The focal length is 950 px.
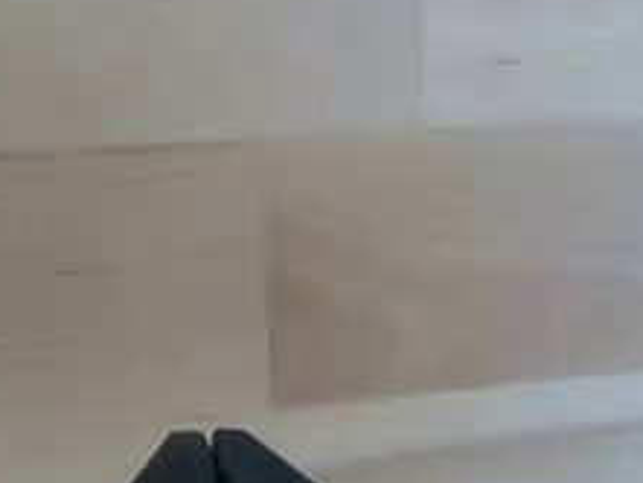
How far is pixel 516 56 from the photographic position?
0.579 feet

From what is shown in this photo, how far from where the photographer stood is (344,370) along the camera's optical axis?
17.3 centimetres

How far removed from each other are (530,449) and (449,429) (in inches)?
0.71

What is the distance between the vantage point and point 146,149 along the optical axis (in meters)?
0.154

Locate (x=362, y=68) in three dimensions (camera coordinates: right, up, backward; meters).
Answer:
(0.006, 0.029, -0.166)

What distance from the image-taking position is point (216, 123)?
6.20 inches

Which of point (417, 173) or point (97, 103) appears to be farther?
point (417, 173)

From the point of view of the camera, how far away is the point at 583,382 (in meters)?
0.192

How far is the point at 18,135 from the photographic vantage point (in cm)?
14.5

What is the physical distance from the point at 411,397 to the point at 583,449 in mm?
39

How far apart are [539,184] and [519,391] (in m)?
0.038

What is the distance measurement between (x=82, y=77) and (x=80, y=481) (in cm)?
6.9

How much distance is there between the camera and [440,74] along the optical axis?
0.172 meters

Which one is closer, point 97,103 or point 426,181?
point 97,103

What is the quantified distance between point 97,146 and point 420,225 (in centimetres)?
5.9

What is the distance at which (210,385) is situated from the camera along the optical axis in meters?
0.163

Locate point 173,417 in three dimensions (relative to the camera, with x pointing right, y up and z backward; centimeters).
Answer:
(-2.6, -3.1, -16.2)

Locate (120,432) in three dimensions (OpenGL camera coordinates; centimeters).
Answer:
(-3.5, -3.3, -15.8)

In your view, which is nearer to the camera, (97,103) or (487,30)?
(97,103)

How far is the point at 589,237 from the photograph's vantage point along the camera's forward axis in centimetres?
18.7

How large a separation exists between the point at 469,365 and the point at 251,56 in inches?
2.75
